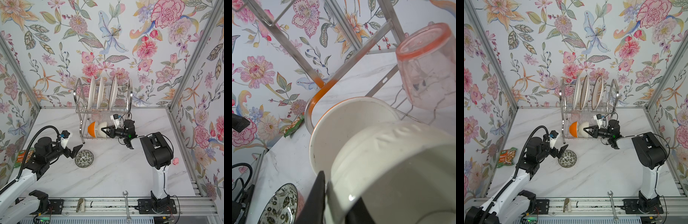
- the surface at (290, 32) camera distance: 554 millimeters.
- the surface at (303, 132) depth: 507 millimeters.
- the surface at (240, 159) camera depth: 650 millimeters.
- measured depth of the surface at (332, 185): 79 millimeters.
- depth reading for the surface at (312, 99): 206 millimeters.
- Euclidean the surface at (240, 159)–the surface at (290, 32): 676 millimeters.
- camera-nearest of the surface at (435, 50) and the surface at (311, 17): The surface at (435, 50).
